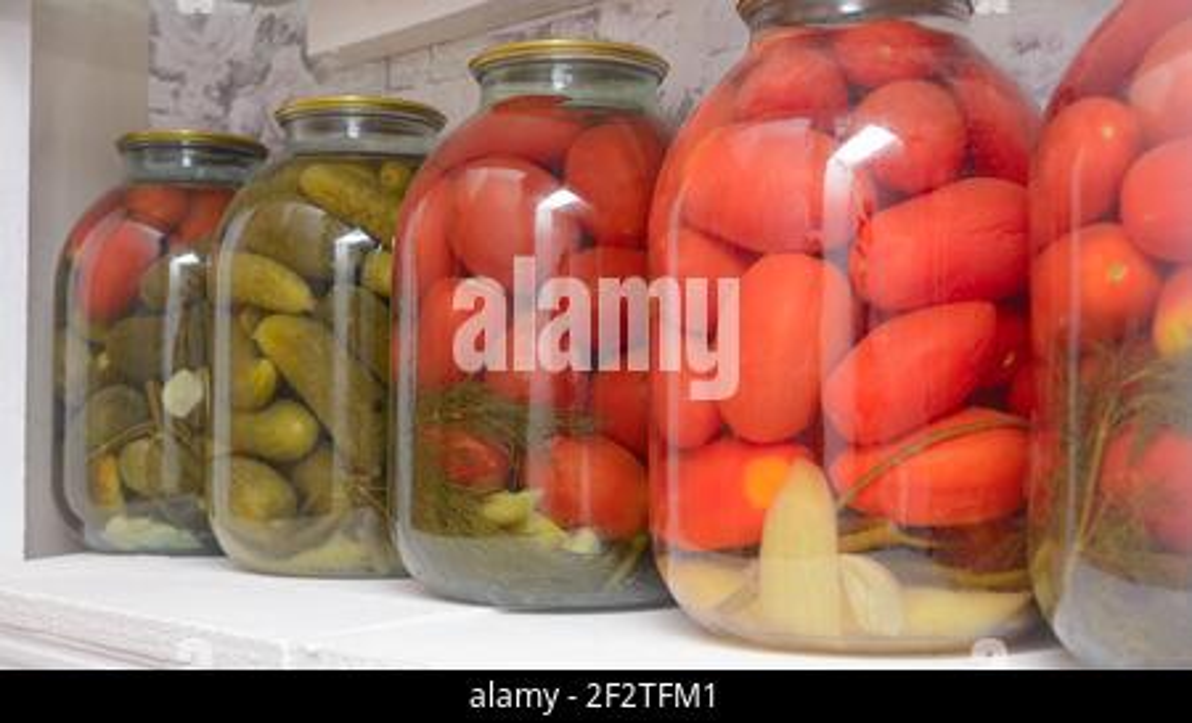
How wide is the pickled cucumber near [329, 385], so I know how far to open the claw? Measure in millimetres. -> 32 mm
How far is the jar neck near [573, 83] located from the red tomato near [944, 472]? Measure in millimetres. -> 263 mm
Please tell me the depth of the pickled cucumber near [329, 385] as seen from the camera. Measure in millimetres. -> 946 mm
